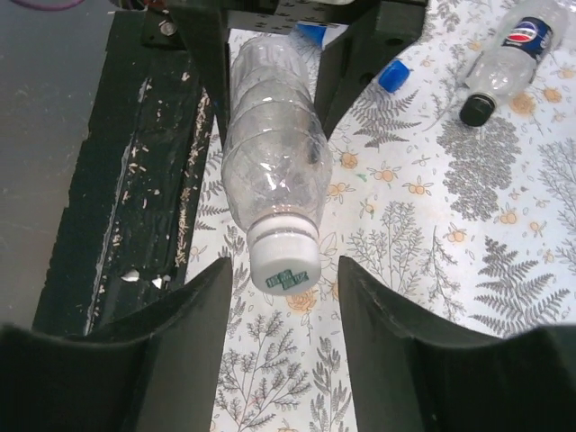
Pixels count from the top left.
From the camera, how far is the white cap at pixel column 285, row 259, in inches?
5.4 in
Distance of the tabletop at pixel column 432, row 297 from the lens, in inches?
13.3 in
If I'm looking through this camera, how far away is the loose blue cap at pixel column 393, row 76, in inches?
14.3 in
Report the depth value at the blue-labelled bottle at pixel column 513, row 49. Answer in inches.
13.8 in
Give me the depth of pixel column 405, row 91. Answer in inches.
16.0 in
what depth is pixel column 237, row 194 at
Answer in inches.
6.5 in
